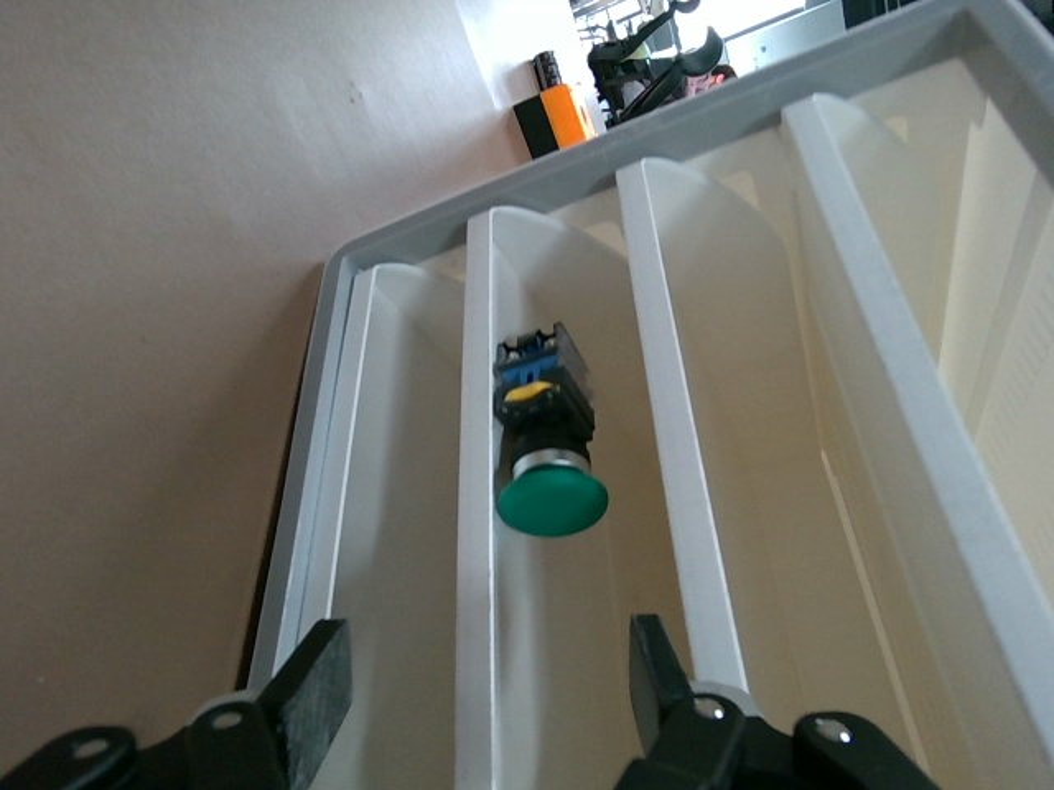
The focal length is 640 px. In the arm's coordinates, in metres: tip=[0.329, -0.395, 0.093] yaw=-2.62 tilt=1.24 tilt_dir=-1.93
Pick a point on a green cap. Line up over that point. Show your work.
Green cap: at (554, 501)
Going straight down, the gripper lands at: (206, 673)
Error right in the image ≈ 0.037 m
Error up in the image ≈ 0.053 m
Image right, in the arm's axes = (cos(yaw), sin(yaw)) = (cos(-2.62), sin(-2.62)) = (-0.867, -0.498)
Image up, in the arm's axes = (-sin(yaw), cos(yaw)) = (0.498, -0.867)
Move = error right × image right + error up × image up = 0.037 × (-0.867, -0.498) + 0.053 × (0.498, -0.867) = (-0.006, -0.064) m
Goal = tip + move = (0.329, -0.395) + (-0.006, -0.064) = (0.323, -0.459) m
Distance to move = √((-0.006)² + (-0.064)²) = 0.064 m
Lined up before the move (within 0.02 m)? 0.064 ≥ 0.02, so no
